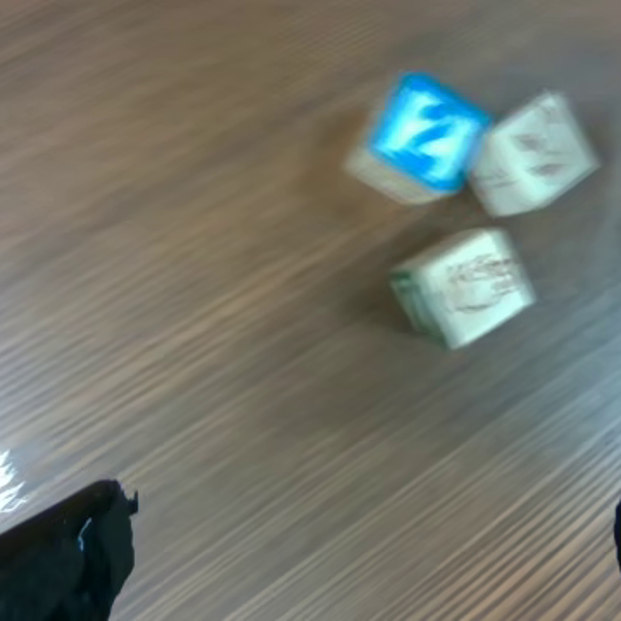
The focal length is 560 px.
Is the pale cube at <533, 156> too big across to fit between gripper fingers set to 3 inches? Answer: no
Locate the blue-faced cube at <425, 133> first; is the pale cube at <533, 156> on its left or right side in the image? Answer: right
